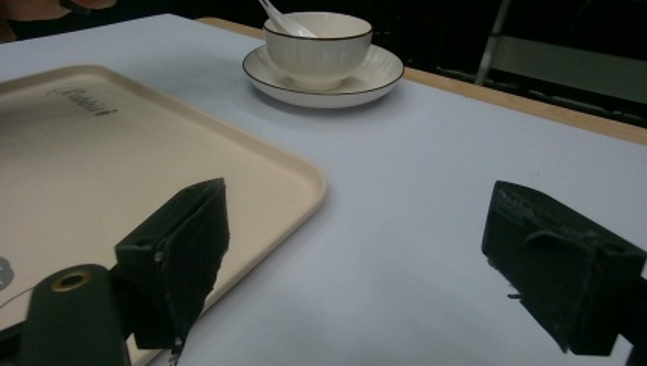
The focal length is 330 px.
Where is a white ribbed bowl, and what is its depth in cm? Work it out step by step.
Position in the image: (319, 60)
Endpoints: (267, 51), (366, 51)
Size in pixels = 366 - 267 = 99 px
Real size ≈ 10.0 cm
Distance = focal length * real size / size in pixels = 330 * 10.0 / 99 = 33.3 cm
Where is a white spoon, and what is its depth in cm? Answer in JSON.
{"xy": [286, 25], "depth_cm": 37.5}
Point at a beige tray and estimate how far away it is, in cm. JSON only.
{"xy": [106, 145], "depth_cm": 28.5}
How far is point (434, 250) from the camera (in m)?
0.21
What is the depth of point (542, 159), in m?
0.29
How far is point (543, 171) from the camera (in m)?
0.28
